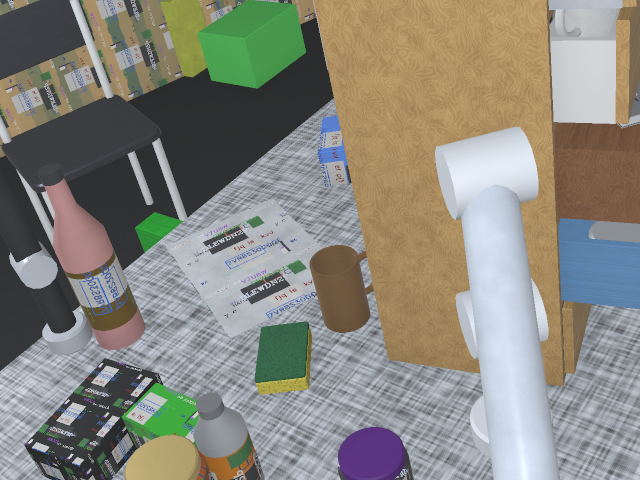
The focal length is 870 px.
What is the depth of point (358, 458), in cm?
91.7
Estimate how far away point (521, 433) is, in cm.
73.7
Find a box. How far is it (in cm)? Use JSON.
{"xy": [92, 425], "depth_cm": 110.6}
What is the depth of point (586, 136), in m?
1.067
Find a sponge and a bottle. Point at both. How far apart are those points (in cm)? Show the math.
Sponge: at (284, 358), depth ≈ 118.5 cm
Bottle: at (92, 267), depth ≈ 122.6 cm
Difference across the image ≈ 29.8 cm
Depth difference = 122.6 − 118.5 = 4.1 cm
Total distance = √(difference across the image² + depth difference²) = √(29.8² + 4.1²) = 30.1 cm
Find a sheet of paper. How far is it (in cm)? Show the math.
Position in the image: (249, 266)
Edge pixels: (198, 292), (310, 237)
Size in pixels = √((310 − 198)² + (292 − 237)²) = 125 px
True size ≈ 20.7 cm
Distance = focal length × true size ÷ size in pixels = 870 × 20.7 ÷ 125 = 144.1 cm
